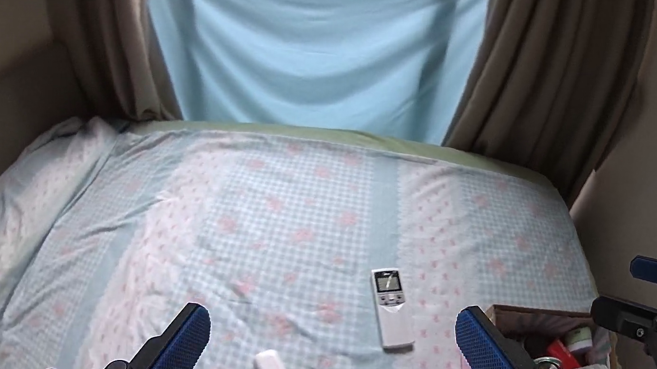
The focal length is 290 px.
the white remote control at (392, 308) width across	5.7 cm
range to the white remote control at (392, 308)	50.3 cm
